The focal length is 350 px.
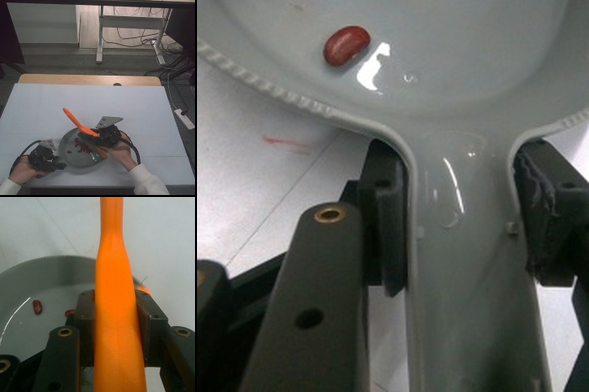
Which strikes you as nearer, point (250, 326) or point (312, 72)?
point (250, 326)

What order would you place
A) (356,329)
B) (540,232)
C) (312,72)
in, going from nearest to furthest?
(356,329) → (540,232) → (312,72)

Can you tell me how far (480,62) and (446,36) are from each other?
0.55 inches

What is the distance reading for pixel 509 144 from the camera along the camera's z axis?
87 millimetres

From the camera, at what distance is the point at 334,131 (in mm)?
115

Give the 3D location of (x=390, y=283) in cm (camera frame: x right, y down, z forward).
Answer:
(0.0, 1.9, 7.9)

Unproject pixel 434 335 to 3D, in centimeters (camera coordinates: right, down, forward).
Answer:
(0.9, 2.8, 7.1)

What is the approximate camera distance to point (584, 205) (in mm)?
68

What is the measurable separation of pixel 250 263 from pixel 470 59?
91 mm

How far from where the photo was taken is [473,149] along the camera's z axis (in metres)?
0.087

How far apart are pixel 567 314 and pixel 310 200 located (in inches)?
3.71

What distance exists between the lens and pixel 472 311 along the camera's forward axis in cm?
7.2

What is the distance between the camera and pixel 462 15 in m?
0.115

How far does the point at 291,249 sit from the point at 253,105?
0.206 feet

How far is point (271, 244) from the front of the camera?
0.340ft

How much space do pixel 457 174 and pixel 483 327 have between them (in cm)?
3.5

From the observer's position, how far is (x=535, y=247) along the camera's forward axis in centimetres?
7.5

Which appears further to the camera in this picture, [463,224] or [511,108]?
[511,108]

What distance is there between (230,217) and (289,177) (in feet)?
0.063

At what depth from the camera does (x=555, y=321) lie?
0.116 metres

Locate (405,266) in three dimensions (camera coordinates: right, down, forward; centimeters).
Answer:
(0.3, 1.6, 8.0)

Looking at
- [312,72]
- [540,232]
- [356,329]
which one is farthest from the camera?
[312,72]
